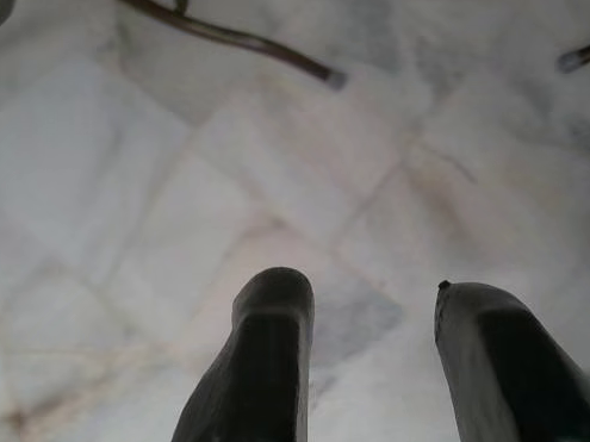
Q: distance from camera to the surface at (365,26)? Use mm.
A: ~750 mm
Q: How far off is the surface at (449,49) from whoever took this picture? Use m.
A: ~0.720 m
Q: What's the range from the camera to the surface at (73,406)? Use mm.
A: ~722 mm
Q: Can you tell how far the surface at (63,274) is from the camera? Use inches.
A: ~30.6 in
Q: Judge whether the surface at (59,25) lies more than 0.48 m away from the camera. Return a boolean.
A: True
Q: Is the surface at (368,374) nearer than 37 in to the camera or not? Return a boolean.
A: True
